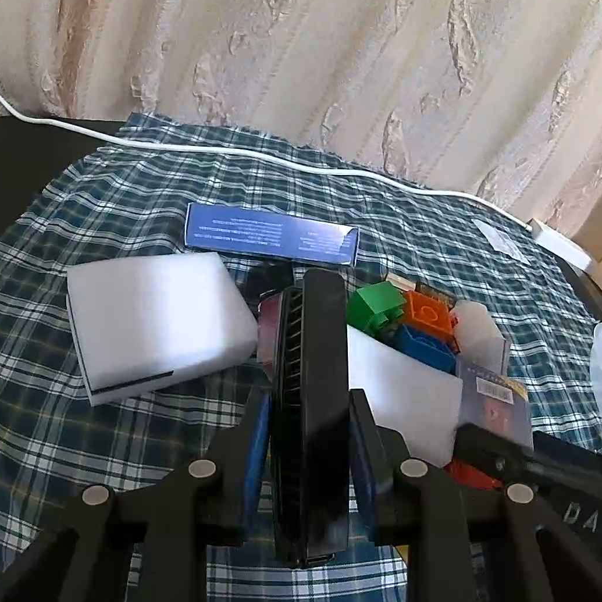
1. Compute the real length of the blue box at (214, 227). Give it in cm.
Probably 10.0 cm.
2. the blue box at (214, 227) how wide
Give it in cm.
2.5 cm
